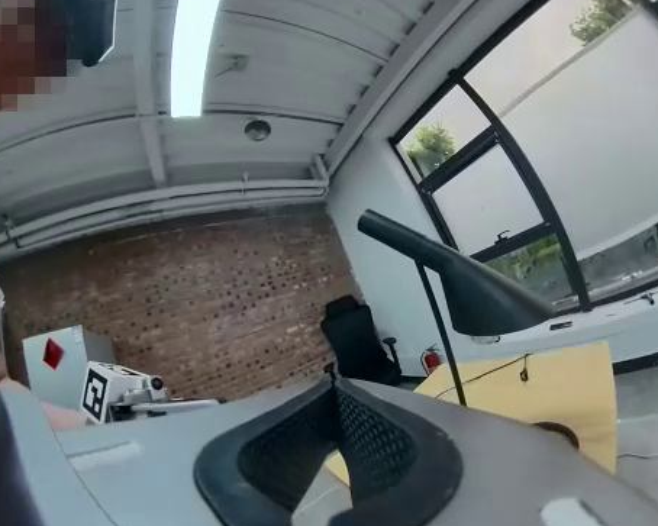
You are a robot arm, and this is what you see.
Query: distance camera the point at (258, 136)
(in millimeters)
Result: It's about 1485 mm away.
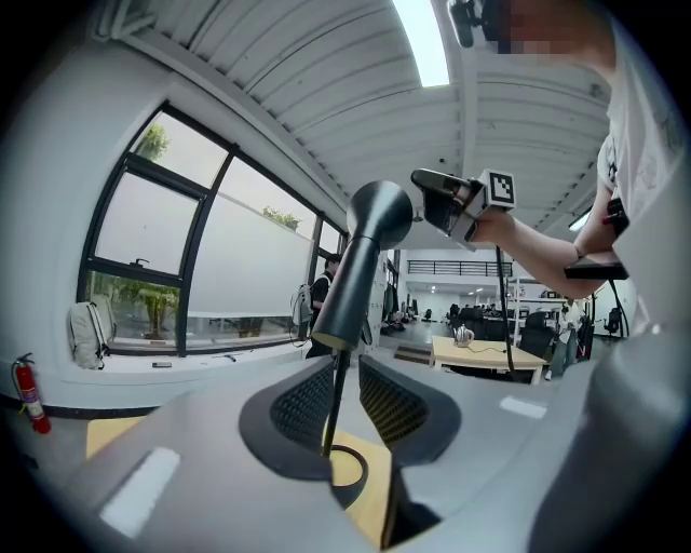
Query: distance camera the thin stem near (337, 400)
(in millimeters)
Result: It's about 159 mm away.
